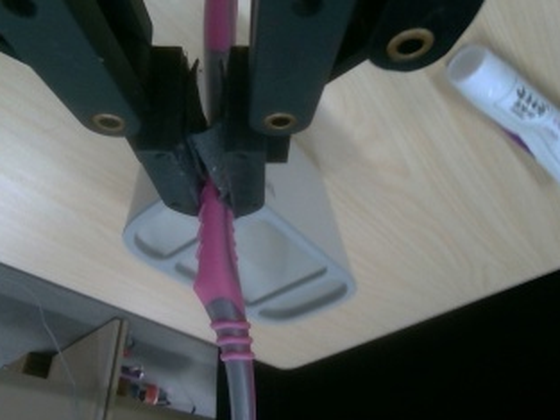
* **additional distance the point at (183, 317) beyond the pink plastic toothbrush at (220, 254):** 410mm.
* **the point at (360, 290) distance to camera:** 487mm.
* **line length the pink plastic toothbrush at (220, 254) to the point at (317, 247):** 141mm.
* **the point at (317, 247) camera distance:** 222mm.
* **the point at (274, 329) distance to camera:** 544mm.
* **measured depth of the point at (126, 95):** 62mm.
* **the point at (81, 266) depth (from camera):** 396mm.
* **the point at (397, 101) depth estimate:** 290mm.
